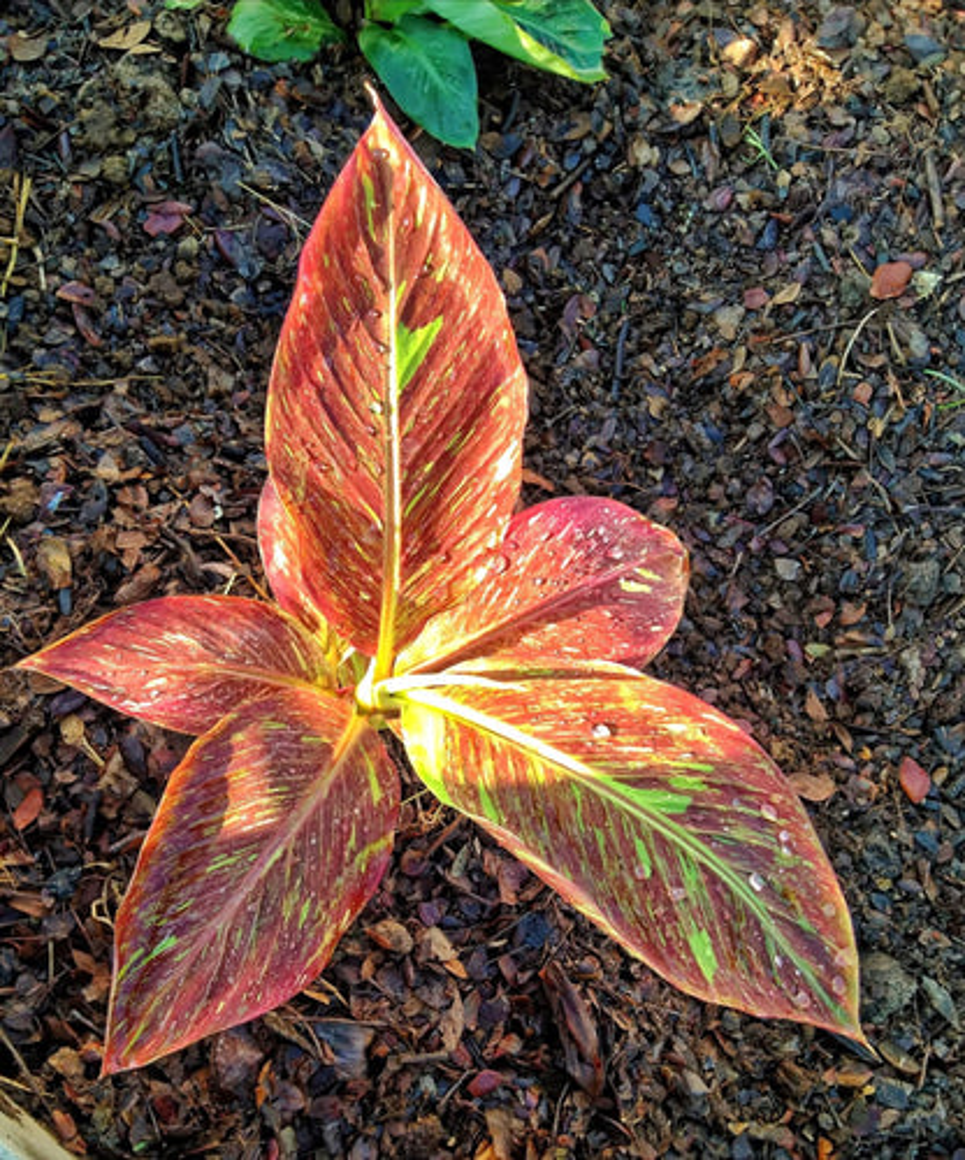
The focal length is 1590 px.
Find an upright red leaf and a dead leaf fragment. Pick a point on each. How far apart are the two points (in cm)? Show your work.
Upright red leaf: at (393, 402), depth: about 61.8 cm
Dead leaf fragment: at (574, 1028), depth: about 72.1 cm
Gap in the image plane: about 28.2 cm
Depth gap = 72.1 - 61.8 = 10.3 cm
Distance = sqrt(gap in the image plane^2 + depth gap^2) = sqrt(28.2^2 + 10.3^2) = 30.0 cm
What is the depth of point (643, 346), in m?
0.873
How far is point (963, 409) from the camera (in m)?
0.872
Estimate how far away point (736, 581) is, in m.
0.834
